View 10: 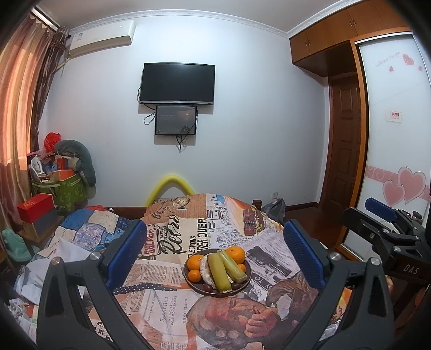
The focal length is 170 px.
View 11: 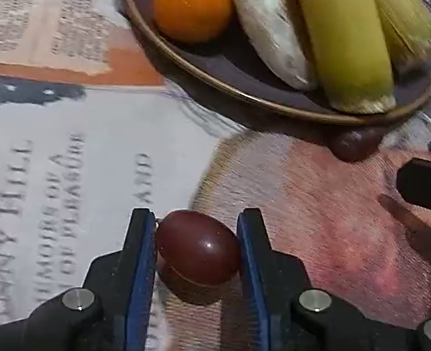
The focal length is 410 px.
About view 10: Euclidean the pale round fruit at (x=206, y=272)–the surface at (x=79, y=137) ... 1833 mm.
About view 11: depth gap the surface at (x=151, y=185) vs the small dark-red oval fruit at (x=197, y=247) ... 36 mm.
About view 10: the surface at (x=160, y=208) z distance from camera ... 877 mm.
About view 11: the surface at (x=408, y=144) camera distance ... 189 mm.
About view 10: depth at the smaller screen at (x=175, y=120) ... 1469 mm.
